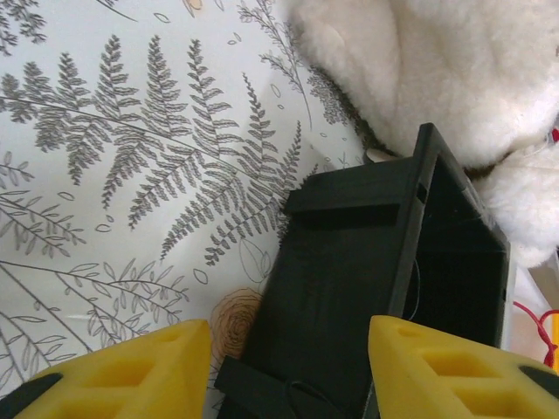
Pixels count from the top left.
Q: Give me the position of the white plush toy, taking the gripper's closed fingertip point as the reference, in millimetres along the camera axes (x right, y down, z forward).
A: (90, -105, 73)
